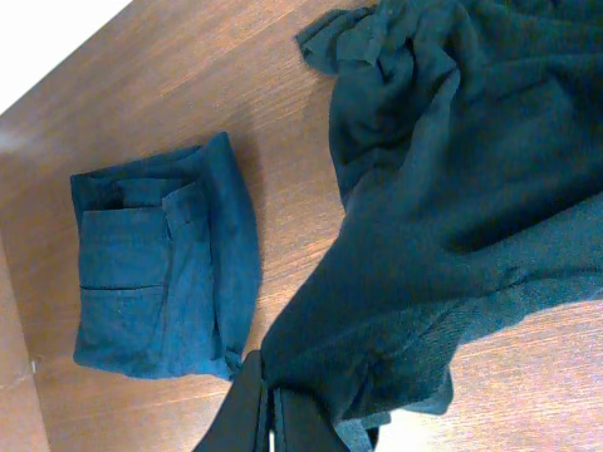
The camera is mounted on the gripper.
The distance from the camera to pixel <265, 268> is 45 cm.
The camera sees pixel <528, 39> at a depth of 33 cm.
Looking at pixel <273, 362> and pixel <436, 129>, the camera sits closer to pixel <273, 362>.
